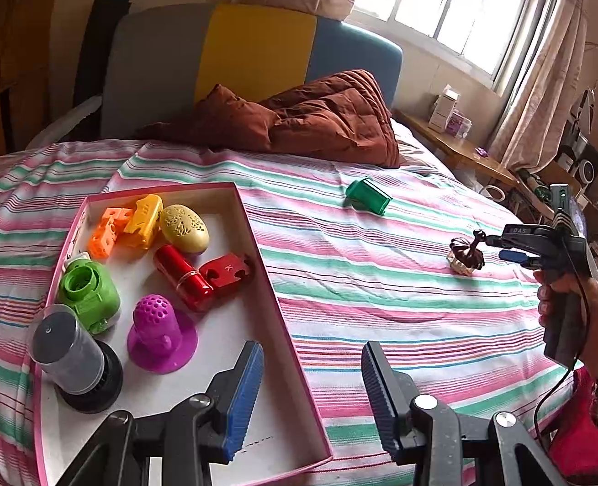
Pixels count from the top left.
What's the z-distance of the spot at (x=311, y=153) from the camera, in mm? 507 mm
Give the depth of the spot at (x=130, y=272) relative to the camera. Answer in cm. 22.9 cm
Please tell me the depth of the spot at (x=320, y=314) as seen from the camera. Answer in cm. 24.7 cm
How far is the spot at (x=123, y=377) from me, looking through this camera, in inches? 6.2 in
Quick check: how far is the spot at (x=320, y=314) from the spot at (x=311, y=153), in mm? 348 mm
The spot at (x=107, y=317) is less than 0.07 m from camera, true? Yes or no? No
